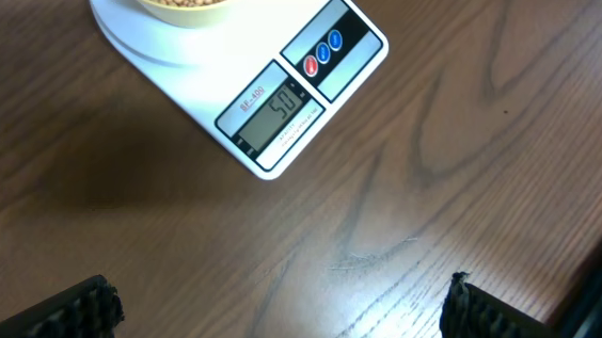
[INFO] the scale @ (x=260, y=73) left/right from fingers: 1.7 centimetres to the left
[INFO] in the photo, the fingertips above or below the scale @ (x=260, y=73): below
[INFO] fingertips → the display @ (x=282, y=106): 18.9 centimetres
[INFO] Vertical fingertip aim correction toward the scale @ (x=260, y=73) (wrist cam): up
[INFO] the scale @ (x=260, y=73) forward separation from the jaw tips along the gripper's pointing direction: 19.8 centimetres
